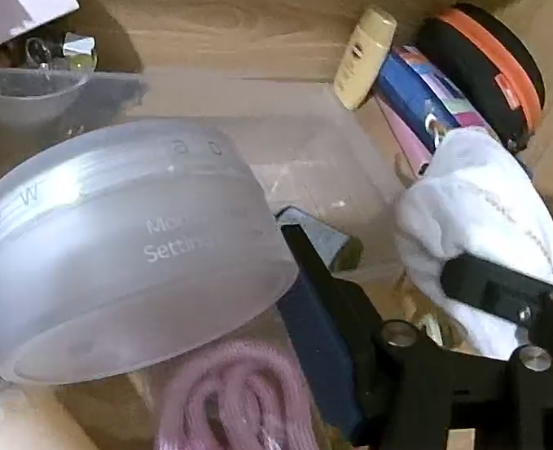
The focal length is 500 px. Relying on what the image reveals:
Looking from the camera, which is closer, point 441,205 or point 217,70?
point 441,205

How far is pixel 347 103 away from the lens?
0.48 meters

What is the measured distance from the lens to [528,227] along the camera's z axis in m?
0.19

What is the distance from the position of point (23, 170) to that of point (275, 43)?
406 millimetres

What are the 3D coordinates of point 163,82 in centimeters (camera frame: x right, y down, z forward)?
(-6.8, -8.7, 29.1)

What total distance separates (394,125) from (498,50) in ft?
0.42

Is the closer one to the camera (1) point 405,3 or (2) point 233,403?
(2) point 233,403

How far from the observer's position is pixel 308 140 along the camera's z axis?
1.272 ft

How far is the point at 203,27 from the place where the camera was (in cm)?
40.2

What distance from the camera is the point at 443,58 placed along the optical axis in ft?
1.52

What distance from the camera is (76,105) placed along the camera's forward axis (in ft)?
0.93

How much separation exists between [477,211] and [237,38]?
311 mm

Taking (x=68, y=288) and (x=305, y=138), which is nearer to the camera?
(x=68, y=288)

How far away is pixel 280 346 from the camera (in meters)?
0.25

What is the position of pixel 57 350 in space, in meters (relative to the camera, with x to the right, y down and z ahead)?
(-0.037, 0.024, 0.081)

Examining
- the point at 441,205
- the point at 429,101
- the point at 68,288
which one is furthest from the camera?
the point at 429,101

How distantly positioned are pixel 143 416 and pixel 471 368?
0.601 feet

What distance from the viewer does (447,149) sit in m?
0.22

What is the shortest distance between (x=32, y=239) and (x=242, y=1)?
378 mm

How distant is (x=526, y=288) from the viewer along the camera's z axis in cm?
17.0

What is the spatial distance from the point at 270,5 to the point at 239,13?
31 mm

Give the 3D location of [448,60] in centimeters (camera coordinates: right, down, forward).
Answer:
(17.7, -14.8, 45.9)

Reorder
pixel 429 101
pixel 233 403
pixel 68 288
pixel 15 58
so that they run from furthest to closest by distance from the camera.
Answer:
1. pixel 429 101
2. pixel 15 58
3. pixel 233 403
4. pixel 68 288
